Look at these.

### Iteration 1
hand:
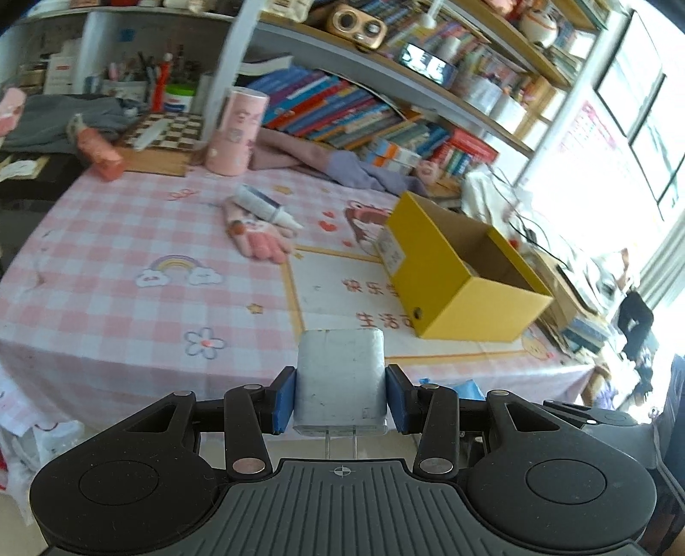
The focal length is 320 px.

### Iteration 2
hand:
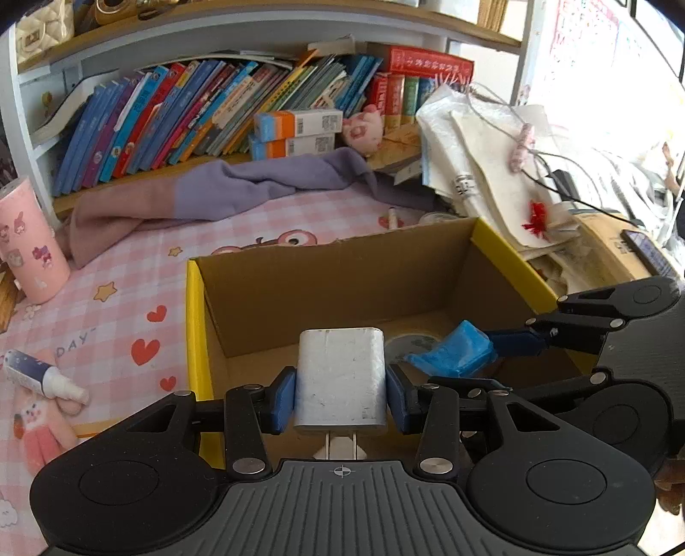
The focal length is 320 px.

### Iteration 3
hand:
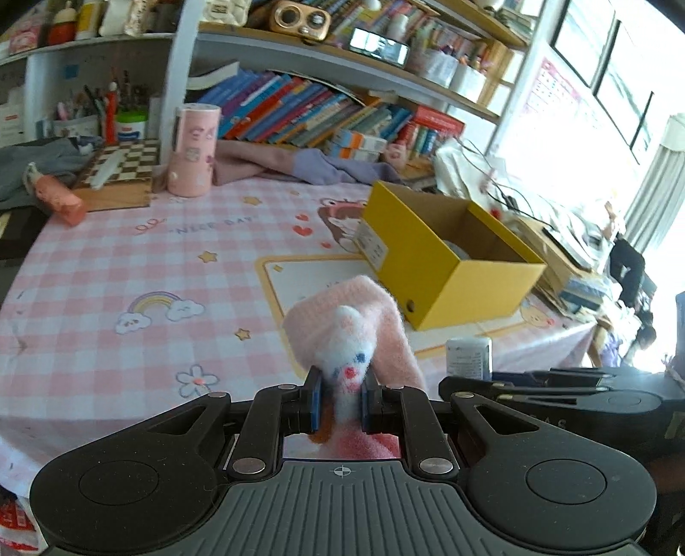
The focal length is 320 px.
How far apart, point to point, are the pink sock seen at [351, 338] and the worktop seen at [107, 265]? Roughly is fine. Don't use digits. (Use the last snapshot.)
Three hundred seventy-two millimetres
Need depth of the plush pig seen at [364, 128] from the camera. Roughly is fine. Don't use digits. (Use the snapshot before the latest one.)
Four hundred eighty-eight millimetres
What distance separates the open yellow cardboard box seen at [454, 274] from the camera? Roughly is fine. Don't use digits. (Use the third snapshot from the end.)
Three hundred eighty-three millimetres
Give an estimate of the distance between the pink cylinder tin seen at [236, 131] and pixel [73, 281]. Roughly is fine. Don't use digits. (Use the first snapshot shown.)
Three hundred seventy-seven millimetres
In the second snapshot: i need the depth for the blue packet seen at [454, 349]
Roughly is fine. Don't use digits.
One hundred ninety-two millimetres
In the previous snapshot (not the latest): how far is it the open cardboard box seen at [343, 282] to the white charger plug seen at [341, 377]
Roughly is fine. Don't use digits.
One hundred twenty-nine millimetres
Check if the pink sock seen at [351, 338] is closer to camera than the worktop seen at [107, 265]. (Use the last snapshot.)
Yep
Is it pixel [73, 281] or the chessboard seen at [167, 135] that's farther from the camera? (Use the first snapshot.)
The chessboard seen at [167, 135]
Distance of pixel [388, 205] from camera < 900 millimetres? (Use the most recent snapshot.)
Yep
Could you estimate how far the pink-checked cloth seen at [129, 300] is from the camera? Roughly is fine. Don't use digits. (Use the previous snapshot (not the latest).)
Three hundred fifteen millimetres
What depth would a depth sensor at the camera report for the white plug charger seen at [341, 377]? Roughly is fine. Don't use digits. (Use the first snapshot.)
One hundred thirty-one millimetres
